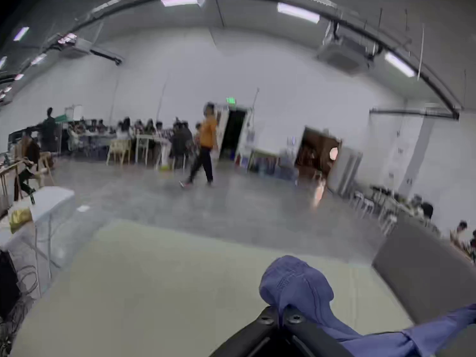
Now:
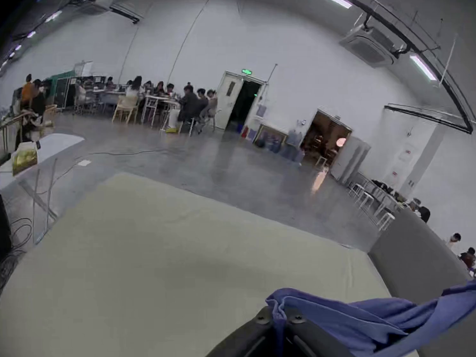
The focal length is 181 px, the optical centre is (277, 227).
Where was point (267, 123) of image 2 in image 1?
[258, 147]
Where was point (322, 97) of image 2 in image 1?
[307, 112]
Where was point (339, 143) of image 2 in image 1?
[332, 155]
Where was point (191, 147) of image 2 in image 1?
[186, 182]
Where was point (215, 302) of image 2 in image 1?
[213, 342]
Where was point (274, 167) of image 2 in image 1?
[271, 190]
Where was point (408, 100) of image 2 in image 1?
[391, 100]
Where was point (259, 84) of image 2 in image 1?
[245, 111]
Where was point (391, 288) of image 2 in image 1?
[399, 295]
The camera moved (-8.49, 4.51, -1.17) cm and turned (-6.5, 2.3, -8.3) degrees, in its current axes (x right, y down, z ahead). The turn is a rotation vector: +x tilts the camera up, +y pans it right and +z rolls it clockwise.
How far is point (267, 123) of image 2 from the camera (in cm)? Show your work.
Same point in image 1: (258, 147)
Lens distortion: too large to triangulate
Estimated depth ≈ 563.8 cm
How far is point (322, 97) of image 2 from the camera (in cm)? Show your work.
Same point in image 1: (307, 112)
Lens distortion: too large to triangulate
Estimated depth ≈ 520.9 cm
